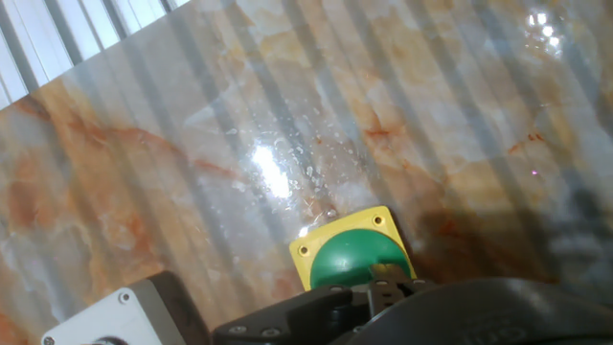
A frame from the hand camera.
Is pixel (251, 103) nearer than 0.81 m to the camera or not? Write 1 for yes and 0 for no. 1
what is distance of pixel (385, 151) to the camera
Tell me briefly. 0.348 m from the camera.
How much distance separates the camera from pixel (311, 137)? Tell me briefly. Roughly 0.352 m from the viewpoint.
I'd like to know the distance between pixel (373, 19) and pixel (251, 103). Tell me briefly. Roughly 0.120 m in a straight line.
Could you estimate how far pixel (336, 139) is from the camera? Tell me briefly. The camera is 0.351 m from pixel (336, 139).
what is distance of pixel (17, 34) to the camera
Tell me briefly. 0.372 m or so.
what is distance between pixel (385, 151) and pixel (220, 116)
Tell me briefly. Straight line: 0.138 m.
